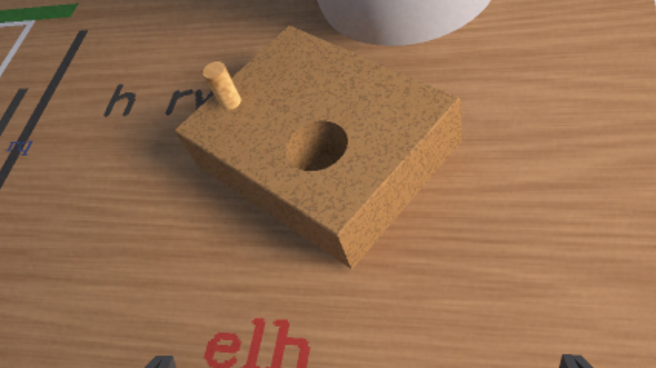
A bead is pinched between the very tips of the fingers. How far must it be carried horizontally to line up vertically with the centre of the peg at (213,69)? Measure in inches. 4.8 inches.
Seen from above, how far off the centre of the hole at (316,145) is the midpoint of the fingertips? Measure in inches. 3.4 inches.
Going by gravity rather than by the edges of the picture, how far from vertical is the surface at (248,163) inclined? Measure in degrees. 90 deg.
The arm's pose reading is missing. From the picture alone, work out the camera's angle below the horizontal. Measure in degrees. 51 deg.
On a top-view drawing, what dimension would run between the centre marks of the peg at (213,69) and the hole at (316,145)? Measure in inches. 1.6 inches.
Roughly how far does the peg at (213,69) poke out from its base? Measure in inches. 0.6 inches.
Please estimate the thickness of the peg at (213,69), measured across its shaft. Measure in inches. 0.3 inches.
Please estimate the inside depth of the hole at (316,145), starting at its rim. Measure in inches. 0.7 inches.
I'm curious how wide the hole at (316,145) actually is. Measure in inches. 0.8 inches.
